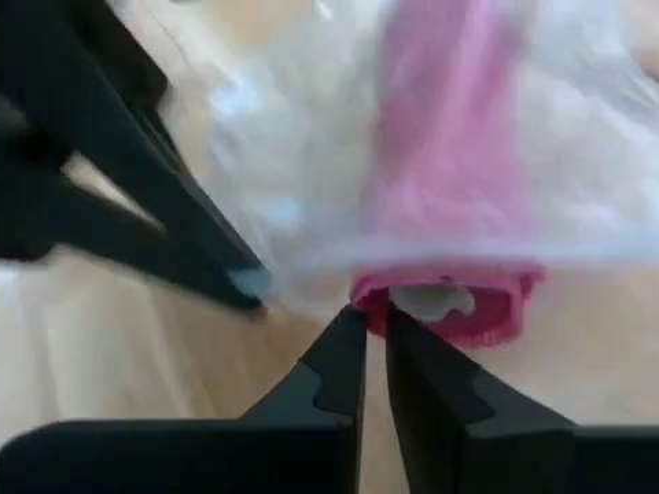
* **shallower of the spot at (111, 468) and the wrapper at (294, 180):** the spot at (111, 468)
* **distance from camera to the spot at (129, 302):** 180 mm
* **farther from viewpoint the spot at (74, 257) vs the spot at (375, 437):** the spot at (74, 257)
